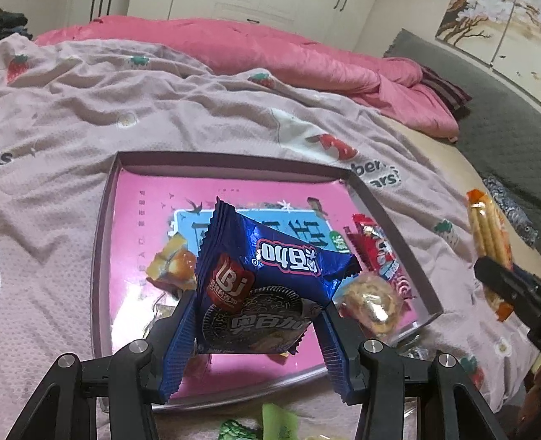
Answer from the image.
(1) Give me the direct distance from pixel (x=342, y=300) to pixel (x=197, y=144). Answer in millimetres. Number only.
Solution: 245
(2) What's the distance from my viewpoint to pixel (x=197, y=144) in millimetres? Number only.
Solution: 307
(3) quick q: pixel (x=245, y=17) under 4100 millimeters from the cam? True or false?
Solution: True.
(4) Which of pixel (x=321, y=319) or pixel (x=340, y=130) is the shorter distance from the camera?
Solution: pixel (x=321, y=319)
(5) Let me know the depth of pixel (x=342, y=300). Answer in millimetres. Number only.
Solution: 212
